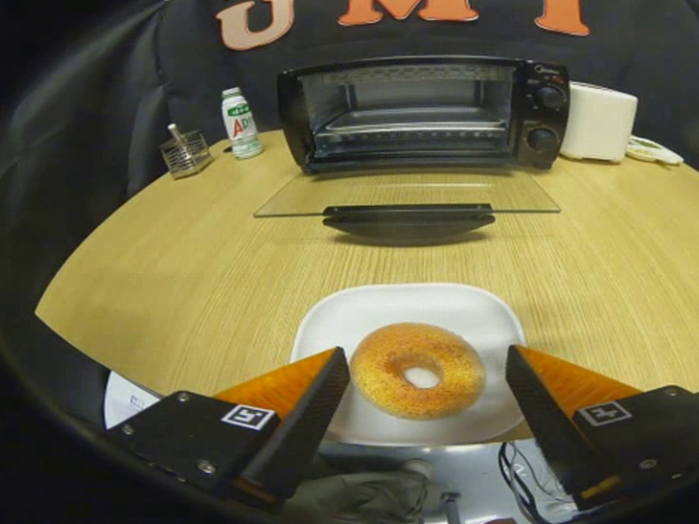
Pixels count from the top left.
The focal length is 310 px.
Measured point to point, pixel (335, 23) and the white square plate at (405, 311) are 889 millimetres apart.
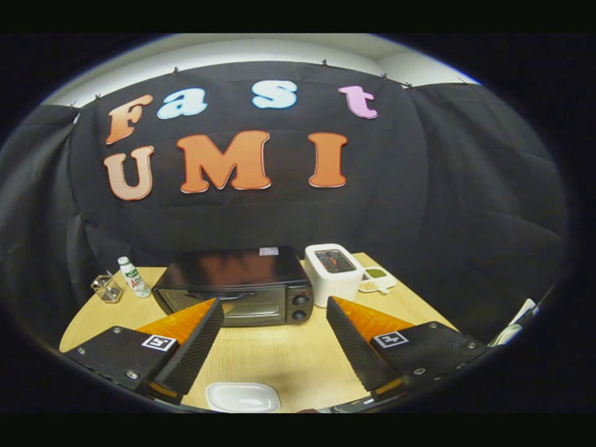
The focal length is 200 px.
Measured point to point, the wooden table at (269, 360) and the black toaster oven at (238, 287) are 211 millimetres apart.
